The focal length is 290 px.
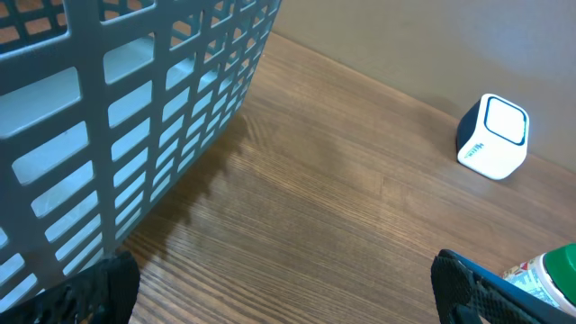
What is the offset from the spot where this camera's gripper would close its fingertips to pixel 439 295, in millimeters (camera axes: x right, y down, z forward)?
(49, 8, -4)

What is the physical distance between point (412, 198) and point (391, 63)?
31.4 cm

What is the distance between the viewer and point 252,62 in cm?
29.2

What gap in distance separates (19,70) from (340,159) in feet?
1.199

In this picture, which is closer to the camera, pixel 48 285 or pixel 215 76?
pixel 48 285

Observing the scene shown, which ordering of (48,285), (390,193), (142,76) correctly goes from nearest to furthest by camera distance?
(142,76) < (48,285) < (390,193)

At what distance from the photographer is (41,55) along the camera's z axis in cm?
7.7

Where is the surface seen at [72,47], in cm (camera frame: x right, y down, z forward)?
(-6.3, -3.4, 8.4)

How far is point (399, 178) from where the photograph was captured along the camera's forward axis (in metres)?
0.421

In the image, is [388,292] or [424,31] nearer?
[388,292]

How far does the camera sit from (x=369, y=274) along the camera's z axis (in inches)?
11.87

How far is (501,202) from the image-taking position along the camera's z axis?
0.458 m

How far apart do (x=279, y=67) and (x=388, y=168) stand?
265 mm

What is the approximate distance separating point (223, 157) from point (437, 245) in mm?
283

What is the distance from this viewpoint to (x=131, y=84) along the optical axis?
0.120 meters

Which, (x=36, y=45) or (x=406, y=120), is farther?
(x=406, y=120)

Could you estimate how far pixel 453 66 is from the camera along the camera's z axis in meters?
0.555

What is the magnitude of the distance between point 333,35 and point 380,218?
0.400 metres

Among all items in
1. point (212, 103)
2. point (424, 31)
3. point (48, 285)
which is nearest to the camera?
point (48, 285)

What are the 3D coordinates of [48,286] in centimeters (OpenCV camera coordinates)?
(-12.0, 6.2, 14.5)

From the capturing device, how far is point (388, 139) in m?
0.479

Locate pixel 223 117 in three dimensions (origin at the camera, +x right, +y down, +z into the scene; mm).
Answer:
(-67, -47, 301)

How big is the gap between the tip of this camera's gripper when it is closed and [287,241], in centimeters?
21.0

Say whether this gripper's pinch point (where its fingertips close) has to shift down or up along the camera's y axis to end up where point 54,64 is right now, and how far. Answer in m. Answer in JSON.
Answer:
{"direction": "up", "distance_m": 0.061}

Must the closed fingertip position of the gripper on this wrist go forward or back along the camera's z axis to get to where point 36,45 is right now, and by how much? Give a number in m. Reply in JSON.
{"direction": "back", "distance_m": 0.020}

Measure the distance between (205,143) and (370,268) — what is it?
216 mm

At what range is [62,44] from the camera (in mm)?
81
